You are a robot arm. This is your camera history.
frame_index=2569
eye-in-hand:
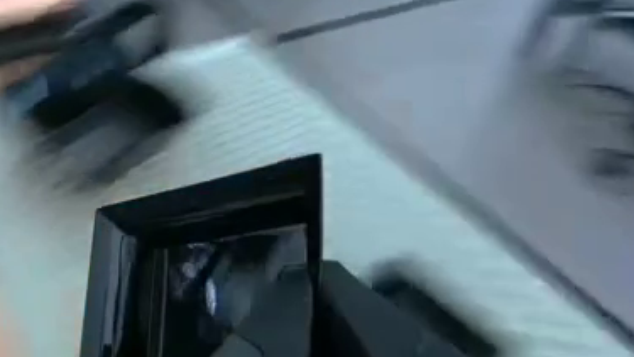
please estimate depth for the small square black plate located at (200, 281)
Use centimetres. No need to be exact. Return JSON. {"estimate_cm": 13}
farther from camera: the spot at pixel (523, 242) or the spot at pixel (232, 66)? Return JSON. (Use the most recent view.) {"estimate": "spot at pixel (523, 242)"}
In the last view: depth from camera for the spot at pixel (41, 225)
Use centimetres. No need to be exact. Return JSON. {"estimate_cm": 25}
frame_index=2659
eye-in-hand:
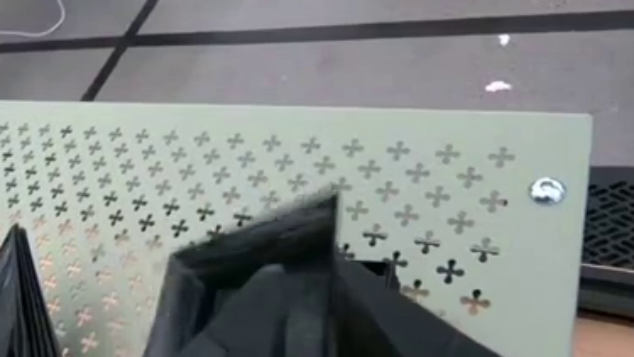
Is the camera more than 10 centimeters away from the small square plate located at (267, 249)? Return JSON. {"estimate": true}
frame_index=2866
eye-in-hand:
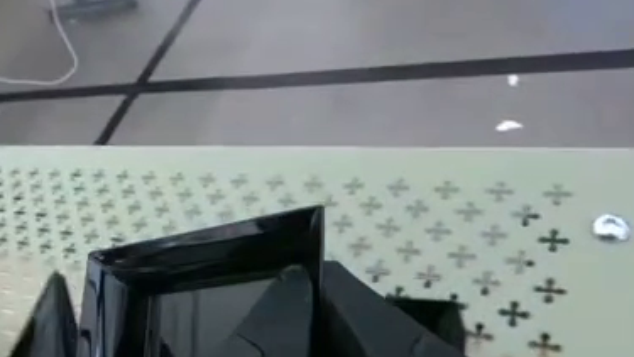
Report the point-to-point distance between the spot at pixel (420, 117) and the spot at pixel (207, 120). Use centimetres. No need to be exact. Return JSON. {"estimate_cm": 75}
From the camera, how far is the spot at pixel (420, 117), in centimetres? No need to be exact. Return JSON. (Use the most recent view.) {"estimate_cm": 160}
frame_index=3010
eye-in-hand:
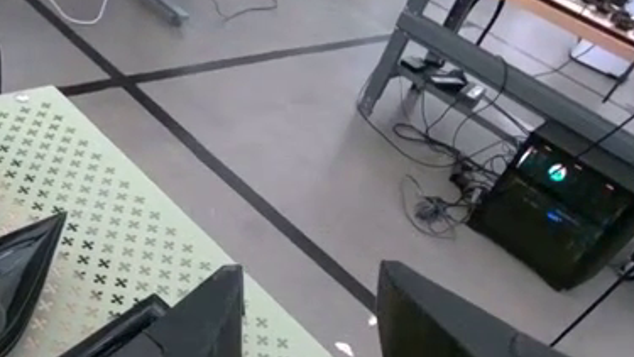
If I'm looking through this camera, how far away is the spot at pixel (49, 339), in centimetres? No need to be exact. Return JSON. {"estimate_cm": 25}
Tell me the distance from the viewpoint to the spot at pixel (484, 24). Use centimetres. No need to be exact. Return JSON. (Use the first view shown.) {"estimate_cm": 285}
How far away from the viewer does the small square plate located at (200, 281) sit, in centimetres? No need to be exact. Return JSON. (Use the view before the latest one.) {"estimate_cm": 12}
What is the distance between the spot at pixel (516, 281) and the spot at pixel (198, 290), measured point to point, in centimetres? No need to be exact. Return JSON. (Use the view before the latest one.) {"estimate_cm": 9}
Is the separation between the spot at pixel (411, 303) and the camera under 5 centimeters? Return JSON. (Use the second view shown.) {"estimate": false}
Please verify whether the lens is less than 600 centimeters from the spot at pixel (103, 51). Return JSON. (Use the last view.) {"estimate": true}
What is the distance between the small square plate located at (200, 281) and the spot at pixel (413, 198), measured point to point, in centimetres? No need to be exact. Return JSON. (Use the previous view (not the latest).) {"estimate_cm": 9}
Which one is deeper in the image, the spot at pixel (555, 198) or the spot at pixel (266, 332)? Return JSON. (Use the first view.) {"estimate": "spot at pixel (555, 198)"}
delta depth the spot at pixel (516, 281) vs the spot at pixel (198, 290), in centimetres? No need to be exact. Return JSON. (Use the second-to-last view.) {"estimate_cm": 4}
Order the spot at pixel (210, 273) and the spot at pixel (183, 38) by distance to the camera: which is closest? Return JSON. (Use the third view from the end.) {"estimate": "spot at pixel (210, 273)"}
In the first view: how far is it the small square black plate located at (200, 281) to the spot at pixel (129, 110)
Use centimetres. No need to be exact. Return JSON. {"estimate_cm": 21}
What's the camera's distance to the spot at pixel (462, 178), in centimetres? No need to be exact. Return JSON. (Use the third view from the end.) {"estimate_cm": 18}
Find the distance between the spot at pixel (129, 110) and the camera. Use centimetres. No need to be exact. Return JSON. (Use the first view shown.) {"estimate_cm": 31}
